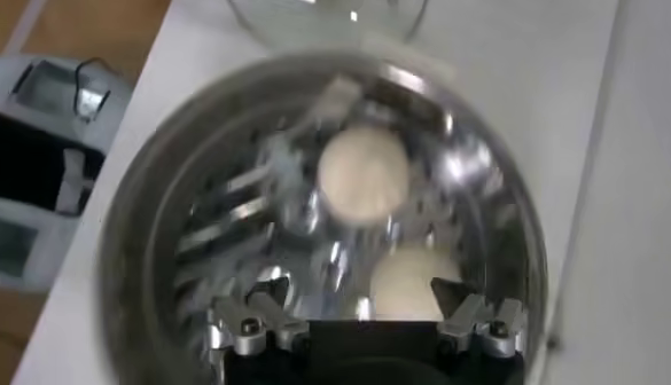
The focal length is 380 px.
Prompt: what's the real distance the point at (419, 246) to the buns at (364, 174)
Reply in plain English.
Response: The 3D distance between the point at (419, 246) and the buns at (364, 174) comes to 77mm.

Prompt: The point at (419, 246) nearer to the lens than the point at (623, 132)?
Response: yes

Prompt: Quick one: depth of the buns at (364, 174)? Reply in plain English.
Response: The depth of the buns at (364, 174) is 290mm.

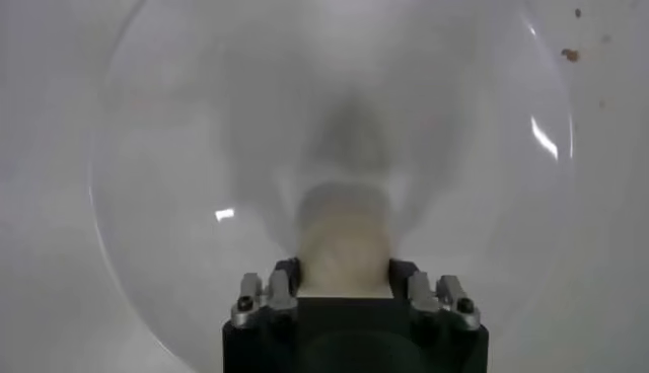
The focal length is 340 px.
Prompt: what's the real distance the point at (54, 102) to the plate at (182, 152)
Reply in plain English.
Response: The 3D distance between the point at (54, 102) and the plate at (182, 152) comes to 81mm.

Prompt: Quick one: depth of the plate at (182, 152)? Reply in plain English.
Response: The depth of the plate at (182, 152) is 208mm.

